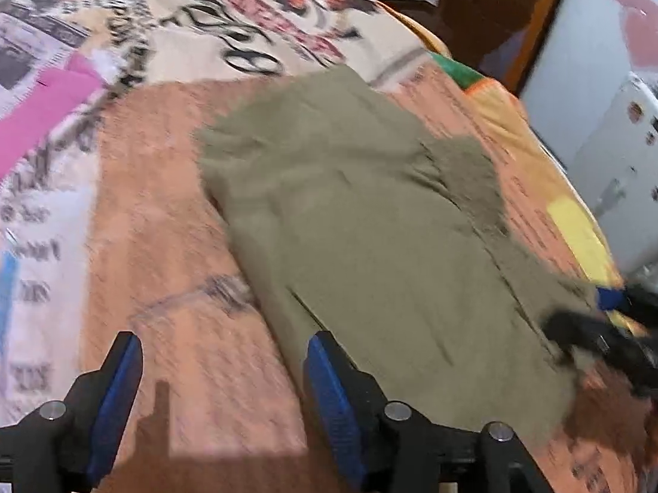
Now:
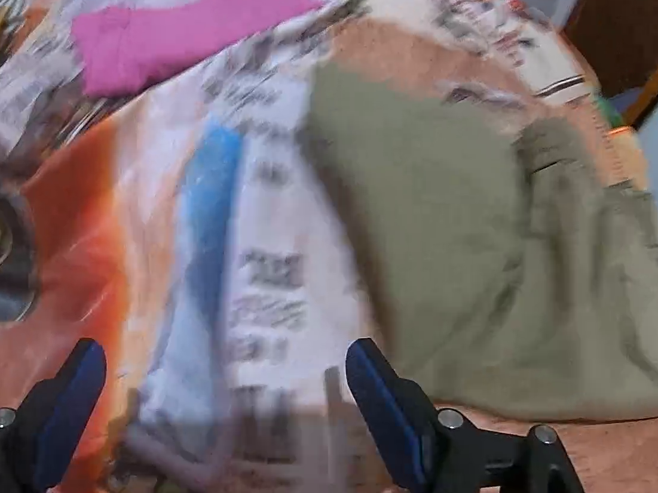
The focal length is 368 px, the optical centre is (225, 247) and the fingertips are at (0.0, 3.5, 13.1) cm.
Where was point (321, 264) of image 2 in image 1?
[66, 366]
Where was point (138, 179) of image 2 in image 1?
out of view
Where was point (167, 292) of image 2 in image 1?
out of view
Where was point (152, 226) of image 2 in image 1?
out of view
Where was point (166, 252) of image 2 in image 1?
out of view
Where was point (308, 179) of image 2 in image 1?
[60, 291]
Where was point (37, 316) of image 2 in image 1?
out of view
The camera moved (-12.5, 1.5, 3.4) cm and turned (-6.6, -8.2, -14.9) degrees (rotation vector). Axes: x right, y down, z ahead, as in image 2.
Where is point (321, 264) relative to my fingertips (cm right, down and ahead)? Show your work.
In image 1: (66, 366)
Lens distortion: too large to triangulate
Estimated depth ≈ 17.1 cm
Right of the camera = (x - centre x) × depth / focal length = (321 - 225) × 17.1 / 368 = 4.5 cm
Down from the camera = (y - centre y) × depth / focal length = (264 - 247) × 17.1 / 368 = 0.8 cm
From the fingertips = (right, down, depth) - fingertips = (4.5, 0.8, 17.1) - (0.0, 3.5, 13.1) = (4.5, -2.7, 4.0) cm
Between the fingers? no
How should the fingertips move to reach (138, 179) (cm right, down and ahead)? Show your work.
In image 1: out of view, so can't triangulate
Estimated depth ≈ 24.8 cm
Right of the camera ≈ -6.0 cm
Down from the camera ≈ -4.7 cm
From the fingertips = (right, down, depth) - fingertips = (-6.0, -4.7, 24.8) - (0.0, 3.5, 13.1) = (-6.0, -8.2, 11.7) cm
Between the fingers? no
